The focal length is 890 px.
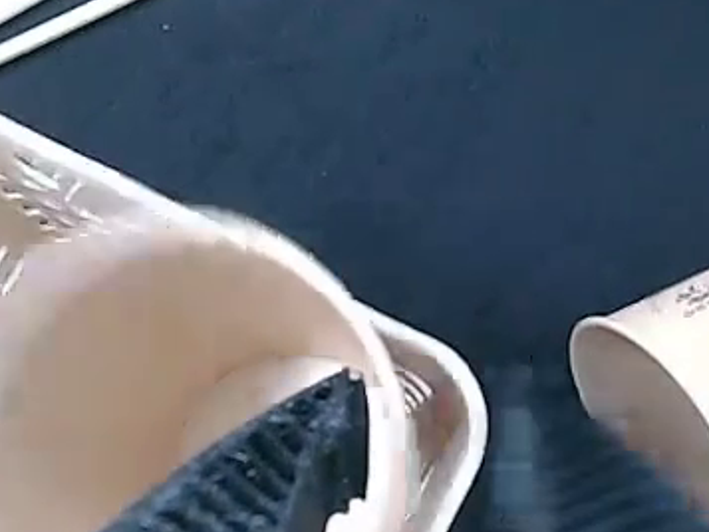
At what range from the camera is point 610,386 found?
0.294 meters

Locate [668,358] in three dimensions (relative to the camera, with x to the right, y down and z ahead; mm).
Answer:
(87, 26, 241)

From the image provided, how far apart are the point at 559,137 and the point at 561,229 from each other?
0.035 metres

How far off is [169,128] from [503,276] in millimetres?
131

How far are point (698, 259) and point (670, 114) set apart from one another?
0.056 metres

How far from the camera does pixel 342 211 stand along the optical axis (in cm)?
32.5

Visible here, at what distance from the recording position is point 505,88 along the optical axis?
0.331 metres

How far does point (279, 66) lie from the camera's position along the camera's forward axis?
0.335 metres

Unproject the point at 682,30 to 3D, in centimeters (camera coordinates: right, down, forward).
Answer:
(12.6, -9.1, 33.3)

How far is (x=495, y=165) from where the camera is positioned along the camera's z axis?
1.070ft

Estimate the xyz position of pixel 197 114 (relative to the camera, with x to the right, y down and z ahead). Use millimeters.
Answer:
(-56, -55, 332)

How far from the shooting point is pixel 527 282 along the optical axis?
31.8 centimetres

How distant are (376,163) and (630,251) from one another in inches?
3.88

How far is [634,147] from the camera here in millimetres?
326

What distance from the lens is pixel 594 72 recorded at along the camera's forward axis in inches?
13.04

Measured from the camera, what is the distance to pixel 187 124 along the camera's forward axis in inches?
13.07

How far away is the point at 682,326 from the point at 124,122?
0.206 m

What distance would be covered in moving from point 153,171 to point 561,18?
0.161 m
